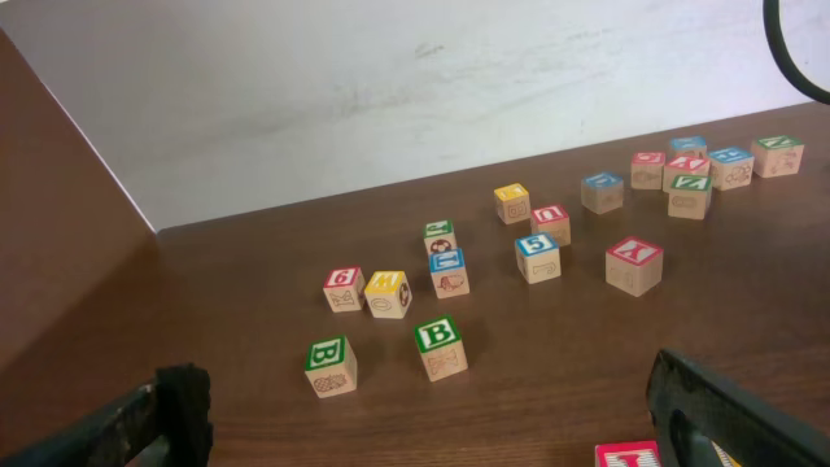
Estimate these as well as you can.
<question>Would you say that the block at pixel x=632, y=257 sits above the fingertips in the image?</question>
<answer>yes</answer>
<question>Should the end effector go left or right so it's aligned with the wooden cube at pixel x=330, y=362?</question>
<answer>left</answer>
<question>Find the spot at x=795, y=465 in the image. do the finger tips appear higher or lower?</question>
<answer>higher</answer>
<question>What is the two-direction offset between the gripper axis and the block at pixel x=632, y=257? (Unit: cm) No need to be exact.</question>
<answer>17 cm right; 9 cm down</answer>
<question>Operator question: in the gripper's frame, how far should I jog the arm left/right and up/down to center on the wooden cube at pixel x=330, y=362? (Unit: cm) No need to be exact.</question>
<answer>6 cm left; 14 cm down</answer>
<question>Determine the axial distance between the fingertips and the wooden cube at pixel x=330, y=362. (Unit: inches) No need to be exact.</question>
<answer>around 6 in</answer>
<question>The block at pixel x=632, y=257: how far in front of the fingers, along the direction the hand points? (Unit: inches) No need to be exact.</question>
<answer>around 8 in</answer>
